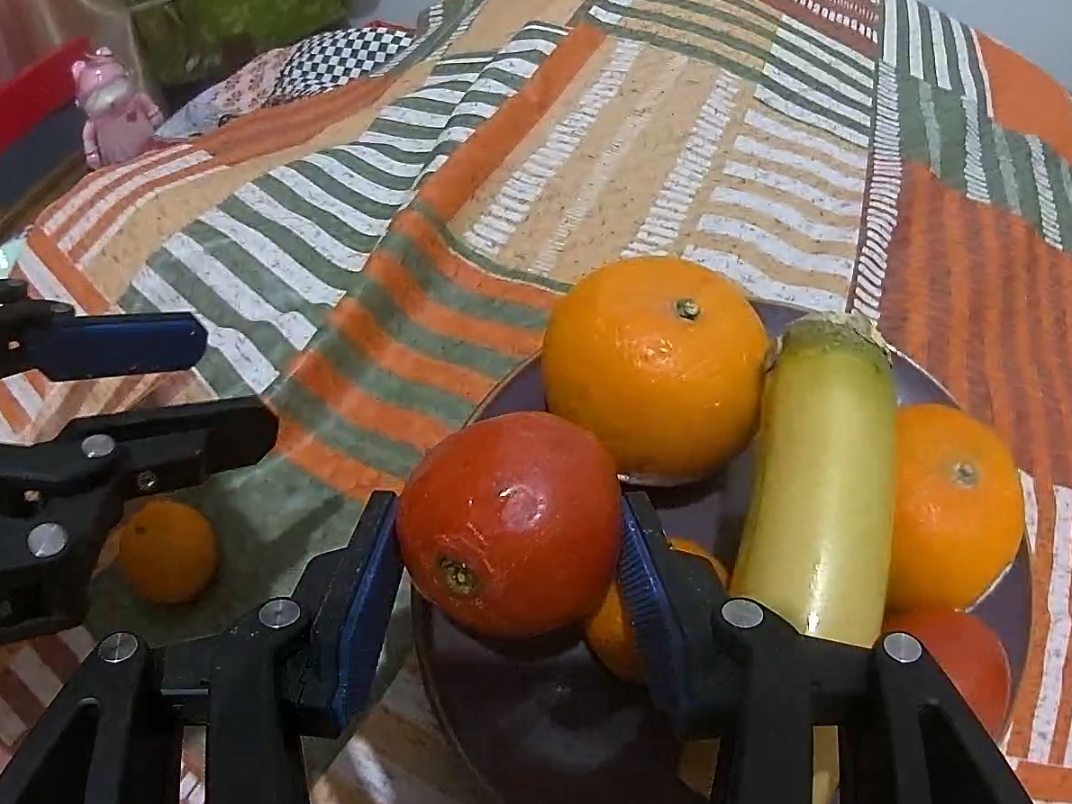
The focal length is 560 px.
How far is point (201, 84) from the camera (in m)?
1.134
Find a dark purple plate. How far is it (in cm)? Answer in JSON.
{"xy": [573, 750], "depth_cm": 11.3}
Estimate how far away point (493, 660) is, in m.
0.127
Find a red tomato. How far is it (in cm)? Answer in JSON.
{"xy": [508, 518], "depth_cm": 9.4}
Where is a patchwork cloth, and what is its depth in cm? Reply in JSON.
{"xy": [848, 144], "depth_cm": 25.4}
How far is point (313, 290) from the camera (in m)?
0.237
